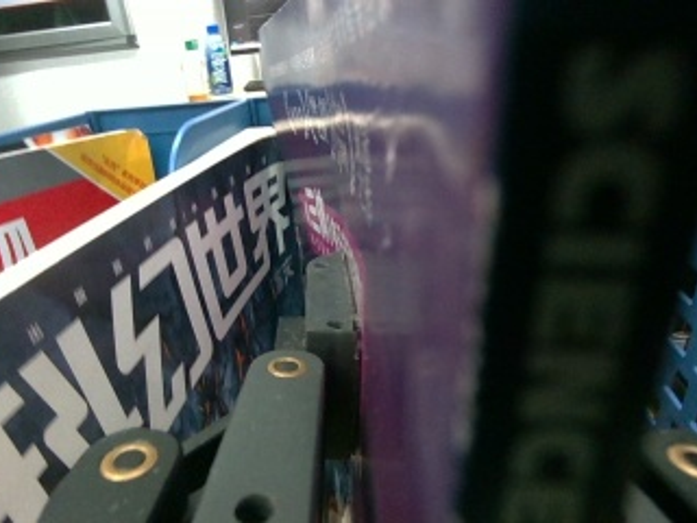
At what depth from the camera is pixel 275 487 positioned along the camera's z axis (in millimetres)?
51

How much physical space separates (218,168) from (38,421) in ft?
0.313

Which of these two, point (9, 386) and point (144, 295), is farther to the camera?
point (144, 295)

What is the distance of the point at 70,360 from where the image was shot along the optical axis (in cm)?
8.7

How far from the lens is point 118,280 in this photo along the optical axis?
0.340 feet

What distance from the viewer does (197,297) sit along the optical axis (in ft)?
0.451

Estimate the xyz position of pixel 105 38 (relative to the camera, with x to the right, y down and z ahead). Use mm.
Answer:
(-701, -644, 1320)

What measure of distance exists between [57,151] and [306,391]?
17.7 cm

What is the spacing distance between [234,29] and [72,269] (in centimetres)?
170.9

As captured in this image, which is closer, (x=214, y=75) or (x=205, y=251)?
(x=205, y=251)

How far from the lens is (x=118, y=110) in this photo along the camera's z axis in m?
0.222

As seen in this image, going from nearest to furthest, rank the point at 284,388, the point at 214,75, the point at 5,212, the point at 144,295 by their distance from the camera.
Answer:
the point at 284,388 → the point at 144,295 → the point at 5,212 → the point at 214,75

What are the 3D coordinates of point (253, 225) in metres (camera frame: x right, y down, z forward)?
(-0.037, -0.014, 0.183)

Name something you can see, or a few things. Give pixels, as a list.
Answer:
- cover (408, 271)

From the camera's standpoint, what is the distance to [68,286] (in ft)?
0.290

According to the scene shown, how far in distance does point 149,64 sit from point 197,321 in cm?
146.2

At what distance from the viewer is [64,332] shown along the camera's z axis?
8.6 cm

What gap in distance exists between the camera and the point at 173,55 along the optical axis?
1354 millimetres
